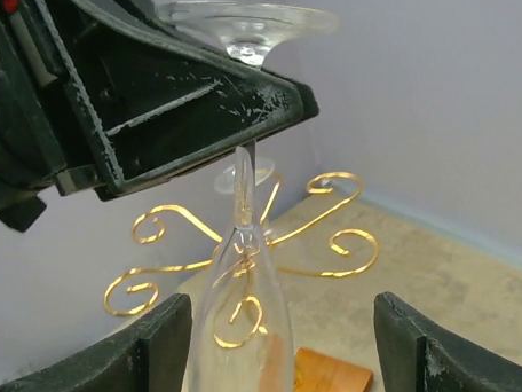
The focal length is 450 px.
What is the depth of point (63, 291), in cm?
79.9
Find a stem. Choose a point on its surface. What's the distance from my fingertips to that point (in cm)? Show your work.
Where the fingertips would meet: pixel (282, 300), depth ≈ 15.0 cm
Stem: pixel (246, 154), depth ≈ 18.2 cm
Forward = object depth - fingertip depth = 18.2 - 15.0 = 3.2 cm
Right of the fingertips ≈ -1.5 cm
Down from the fingertips ≈ -5.5 cm
Distance = sqrt(forward^2 + right^2 + down^2) = sqrt(3.2^2 + (-1.5)^2 + (-5.5)^2) = 6.5 cm
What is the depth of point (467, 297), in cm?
71.6
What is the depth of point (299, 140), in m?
1.025
